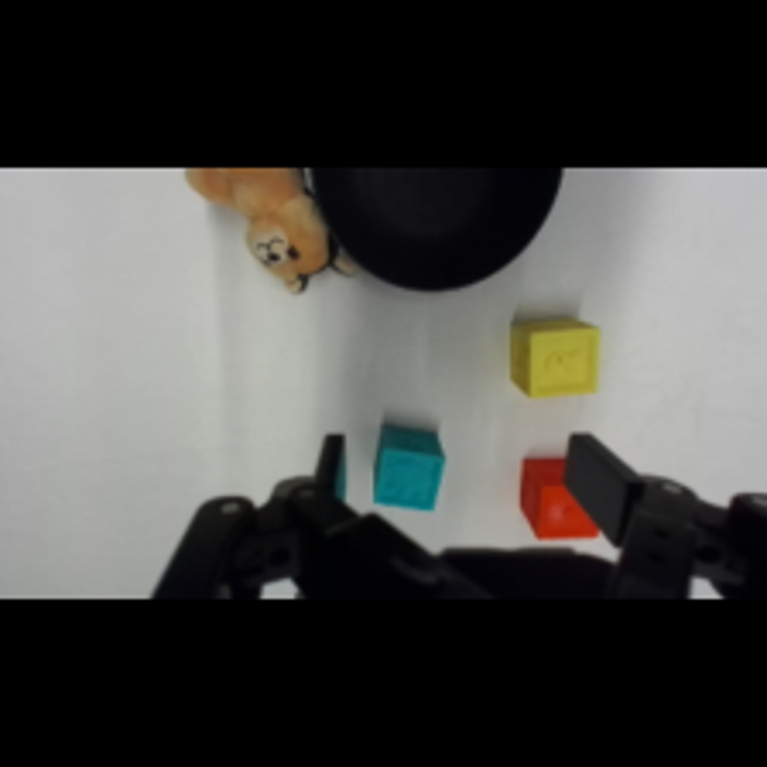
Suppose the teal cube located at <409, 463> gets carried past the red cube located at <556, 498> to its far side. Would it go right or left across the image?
right

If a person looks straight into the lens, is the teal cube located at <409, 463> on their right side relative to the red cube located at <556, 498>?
yes

